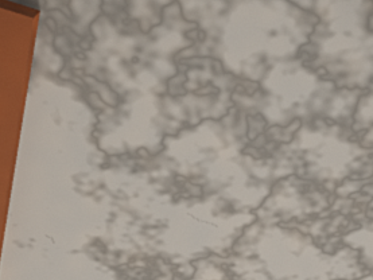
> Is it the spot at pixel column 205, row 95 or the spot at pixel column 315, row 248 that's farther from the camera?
the spot at pixel column 315, row 248
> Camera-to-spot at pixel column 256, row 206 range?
13.6 centimeters
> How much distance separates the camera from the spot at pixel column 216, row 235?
14.4 centimeters
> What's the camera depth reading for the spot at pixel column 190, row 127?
12.2 centimeters
